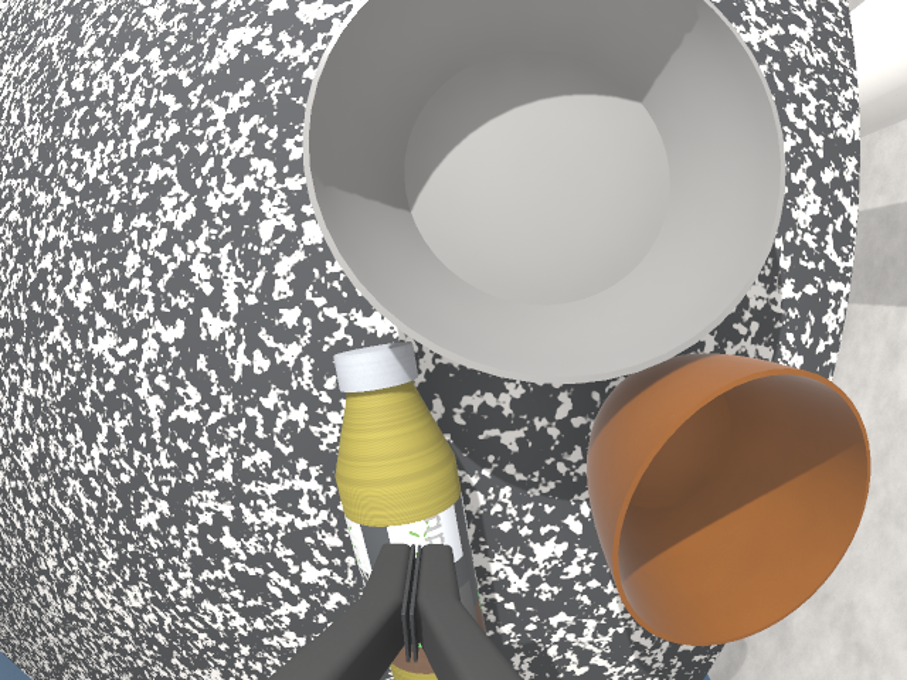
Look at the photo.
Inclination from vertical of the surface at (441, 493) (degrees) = 36
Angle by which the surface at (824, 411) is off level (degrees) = 89
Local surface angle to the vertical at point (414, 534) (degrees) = 70
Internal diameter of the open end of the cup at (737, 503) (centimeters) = 8.4
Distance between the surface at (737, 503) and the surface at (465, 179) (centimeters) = 17.7
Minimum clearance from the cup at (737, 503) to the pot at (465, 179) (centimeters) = 0.5
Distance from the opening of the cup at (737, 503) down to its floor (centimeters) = 8.2
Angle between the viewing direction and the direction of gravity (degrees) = 7
